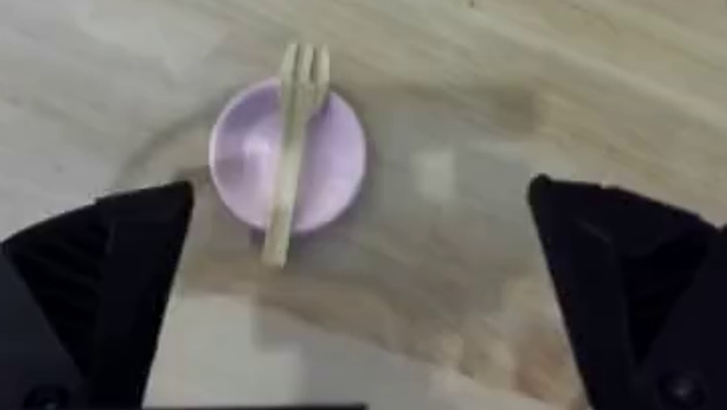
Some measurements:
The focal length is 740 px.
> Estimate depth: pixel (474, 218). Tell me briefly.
Pixel (474, 218) sits about 40.3 centimeters away.
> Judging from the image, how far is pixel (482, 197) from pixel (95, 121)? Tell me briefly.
approx 20.7 centimeters
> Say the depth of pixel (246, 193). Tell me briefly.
Its depth is about 37.4 centimeters.
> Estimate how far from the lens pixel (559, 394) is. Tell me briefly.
Somewhere near 41.5 centimeters.
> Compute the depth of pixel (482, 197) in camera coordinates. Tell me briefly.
It's 40.3 centimeters away.
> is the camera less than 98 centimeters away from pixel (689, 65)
Yep.
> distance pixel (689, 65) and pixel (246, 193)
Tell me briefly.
Around 26.4 centimeters, point to point.
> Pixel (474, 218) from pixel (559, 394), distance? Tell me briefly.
Just about 10.8 centimeters.
